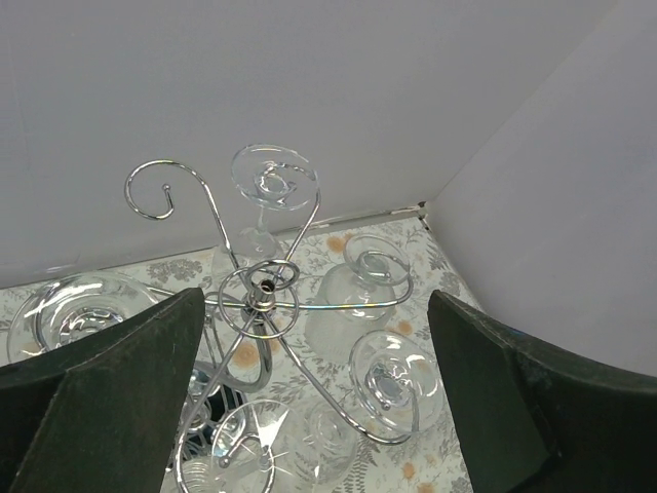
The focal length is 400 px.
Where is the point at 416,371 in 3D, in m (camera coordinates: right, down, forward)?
(0.065, 0.082, 0.274)

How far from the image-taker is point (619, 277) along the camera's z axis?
2.129ft

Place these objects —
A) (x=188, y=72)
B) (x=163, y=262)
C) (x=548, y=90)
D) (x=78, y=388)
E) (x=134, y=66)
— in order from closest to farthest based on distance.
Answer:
1. (x=78, y=388)
2. (x=134, y=66)
3. (x=188, y=72)
4. (x=163, y=262)
5. (x=548, y=90)

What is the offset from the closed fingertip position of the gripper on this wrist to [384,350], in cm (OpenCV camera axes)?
(4.5, 5.1, 12.6)

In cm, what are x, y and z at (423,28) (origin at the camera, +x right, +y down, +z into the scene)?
(12.9, -27.8, 50.0)

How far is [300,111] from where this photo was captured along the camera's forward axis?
527mm

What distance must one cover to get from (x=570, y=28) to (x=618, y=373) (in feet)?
2.464

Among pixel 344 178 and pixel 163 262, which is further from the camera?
pixel 344 178

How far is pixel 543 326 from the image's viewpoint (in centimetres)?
76.6

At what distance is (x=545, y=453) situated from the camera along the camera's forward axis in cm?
7.2

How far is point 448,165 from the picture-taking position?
85.9 centimetres

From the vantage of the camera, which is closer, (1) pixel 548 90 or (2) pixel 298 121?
(2) pixel 298 121

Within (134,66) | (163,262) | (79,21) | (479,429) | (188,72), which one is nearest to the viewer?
(479,429)

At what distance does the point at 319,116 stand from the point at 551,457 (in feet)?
1.747

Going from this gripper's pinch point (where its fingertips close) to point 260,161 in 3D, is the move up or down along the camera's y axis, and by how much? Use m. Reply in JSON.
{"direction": "up", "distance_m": 0.088}

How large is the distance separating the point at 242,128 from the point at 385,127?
248 mm

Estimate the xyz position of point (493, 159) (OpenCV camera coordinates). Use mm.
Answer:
(357, -187, 829)

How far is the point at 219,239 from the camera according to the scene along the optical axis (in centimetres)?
68.3

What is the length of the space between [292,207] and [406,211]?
0.663 metres

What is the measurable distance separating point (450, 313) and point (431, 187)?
0.835 m

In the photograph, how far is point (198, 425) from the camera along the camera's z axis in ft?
1.590

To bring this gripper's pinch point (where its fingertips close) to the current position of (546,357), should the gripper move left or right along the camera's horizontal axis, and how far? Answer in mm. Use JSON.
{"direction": "right", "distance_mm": 48}

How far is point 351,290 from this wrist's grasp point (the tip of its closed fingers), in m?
0.181

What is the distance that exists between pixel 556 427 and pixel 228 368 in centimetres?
54.2

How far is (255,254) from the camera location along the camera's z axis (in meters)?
0.388

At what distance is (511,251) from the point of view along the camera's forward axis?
0.806 metres

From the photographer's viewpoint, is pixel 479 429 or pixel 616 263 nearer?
pixel 479 429
